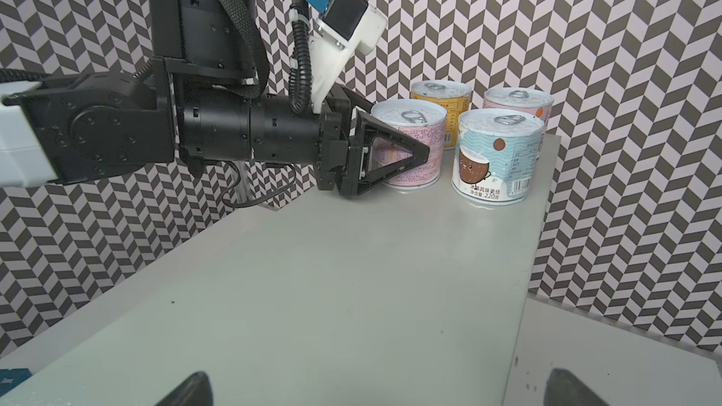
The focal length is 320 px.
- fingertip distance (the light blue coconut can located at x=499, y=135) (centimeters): 23.0
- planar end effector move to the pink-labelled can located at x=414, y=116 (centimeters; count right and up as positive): [5.1, 1.8]
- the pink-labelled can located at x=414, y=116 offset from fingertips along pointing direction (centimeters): 24.8
